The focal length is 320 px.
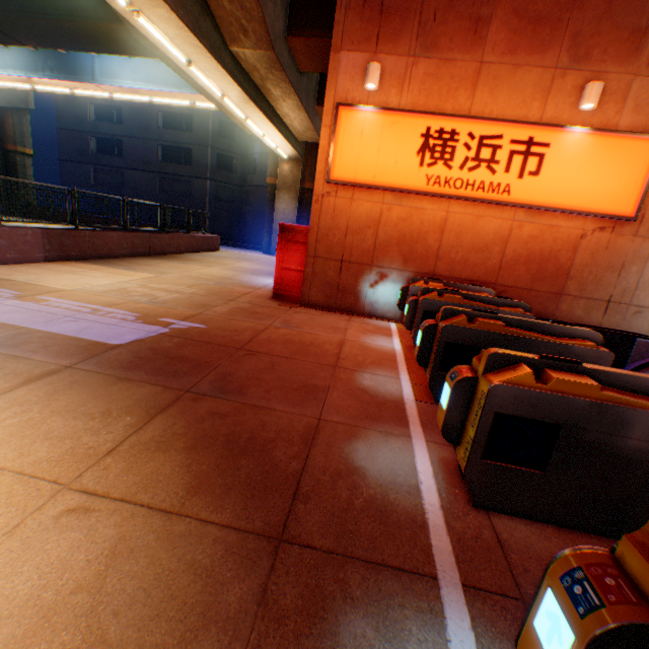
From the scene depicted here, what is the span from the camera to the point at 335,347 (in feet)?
19.0

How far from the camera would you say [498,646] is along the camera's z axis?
5.47ft

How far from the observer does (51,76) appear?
17000mm

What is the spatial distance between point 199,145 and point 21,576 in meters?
37.2

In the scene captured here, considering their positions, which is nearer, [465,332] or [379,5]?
[465,332]

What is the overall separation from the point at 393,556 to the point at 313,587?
0.56 meters

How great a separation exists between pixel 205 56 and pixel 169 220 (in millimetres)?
12160

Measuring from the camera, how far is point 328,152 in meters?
7.71

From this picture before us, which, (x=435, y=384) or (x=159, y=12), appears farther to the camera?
(x=159, y=12)

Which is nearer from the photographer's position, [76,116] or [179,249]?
[179,249]

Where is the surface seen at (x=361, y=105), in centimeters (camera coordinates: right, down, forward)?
(82, -485, 720)

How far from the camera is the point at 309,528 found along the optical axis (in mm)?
2176

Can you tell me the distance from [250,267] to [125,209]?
5.31 meters

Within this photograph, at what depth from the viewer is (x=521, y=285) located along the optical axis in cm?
779

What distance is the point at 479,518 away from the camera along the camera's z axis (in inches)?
96.9

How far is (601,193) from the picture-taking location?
22.7 ft

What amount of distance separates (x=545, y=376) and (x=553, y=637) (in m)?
1.65

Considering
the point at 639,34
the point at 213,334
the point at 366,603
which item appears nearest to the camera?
the point at 366,603

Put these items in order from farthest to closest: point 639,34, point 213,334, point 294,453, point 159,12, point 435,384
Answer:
point 159,12 → point 639,34 → point 213,334 → point 435,384 → point 294,453

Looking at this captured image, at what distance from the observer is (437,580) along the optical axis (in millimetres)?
1955

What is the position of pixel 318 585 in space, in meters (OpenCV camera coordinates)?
(-0.03, 1.47, 1.83)

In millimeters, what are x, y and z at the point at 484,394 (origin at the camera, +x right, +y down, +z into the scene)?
(1171, 517, 2379)

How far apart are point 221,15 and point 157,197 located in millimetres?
29470
